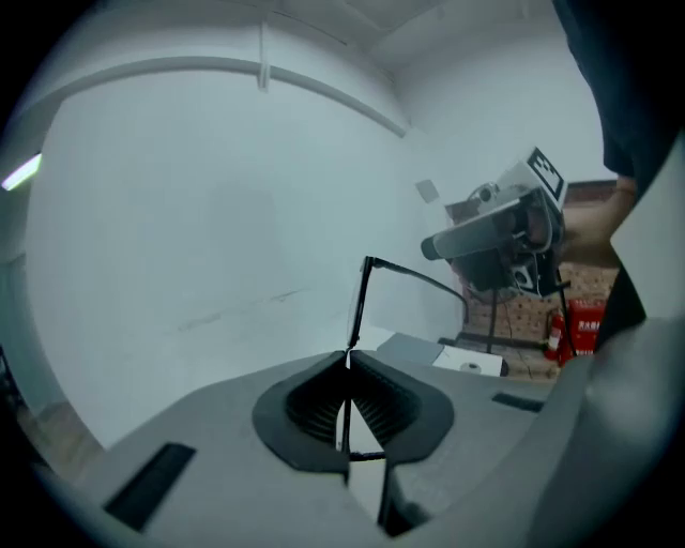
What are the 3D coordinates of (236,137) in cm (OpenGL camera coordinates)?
(-39.7, 50.3, -42.9)

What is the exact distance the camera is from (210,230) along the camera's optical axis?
410 millimetres

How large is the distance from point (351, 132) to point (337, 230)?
0.673m

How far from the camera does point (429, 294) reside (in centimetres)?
133.7

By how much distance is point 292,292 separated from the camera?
0.578 m

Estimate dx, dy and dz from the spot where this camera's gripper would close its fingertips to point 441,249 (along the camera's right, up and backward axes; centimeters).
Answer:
(8.4, 7.5, -2.7)

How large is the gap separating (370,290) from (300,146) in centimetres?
77.6

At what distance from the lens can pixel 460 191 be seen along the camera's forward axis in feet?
3.656

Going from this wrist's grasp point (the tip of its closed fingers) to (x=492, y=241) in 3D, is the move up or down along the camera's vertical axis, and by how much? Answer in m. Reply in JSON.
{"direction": "up", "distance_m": 0.081}

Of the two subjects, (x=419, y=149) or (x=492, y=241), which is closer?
(x=492, y=241)

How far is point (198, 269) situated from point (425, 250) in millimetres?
567

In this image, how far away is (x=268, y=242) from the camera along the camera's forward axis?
1.728ft

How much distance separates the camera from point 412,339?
0.593m

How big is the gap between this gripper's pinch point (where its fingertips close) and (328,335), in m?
0.600

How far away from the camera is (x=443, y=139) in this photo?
107.1cm

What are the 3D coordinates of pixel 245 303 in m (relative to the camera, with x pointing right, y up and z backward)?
(-0.317, -0.101, -0.476)

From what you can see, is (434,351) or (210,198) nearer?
(210,198)

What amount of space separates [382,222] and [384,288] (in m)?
0.394

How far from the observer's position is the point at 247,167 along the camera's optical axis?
470 millimetres

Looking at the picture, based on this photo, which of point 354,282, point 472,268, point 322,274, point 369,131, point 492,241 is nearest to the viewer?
point 492,241

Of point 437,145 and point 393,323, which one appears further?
point 437,145

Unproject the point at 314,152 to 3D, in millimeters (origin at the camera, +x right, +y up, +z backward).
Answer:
(-133, 556, -641)

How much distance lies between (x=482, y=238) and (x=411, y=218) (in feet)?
3.918

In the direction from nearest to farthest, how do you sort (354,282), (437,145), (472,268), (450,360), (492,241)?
(492,241), (472,268), (450,360), (354,282), (437,145)

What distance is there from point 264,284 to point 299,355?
0.308 m

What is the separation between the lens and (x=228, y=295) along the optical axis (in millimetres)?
445

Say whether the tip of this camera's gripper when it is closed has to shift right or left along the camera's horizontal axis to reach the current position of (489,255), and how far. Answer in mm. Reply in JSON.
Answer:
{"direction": "right", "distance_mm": 140}
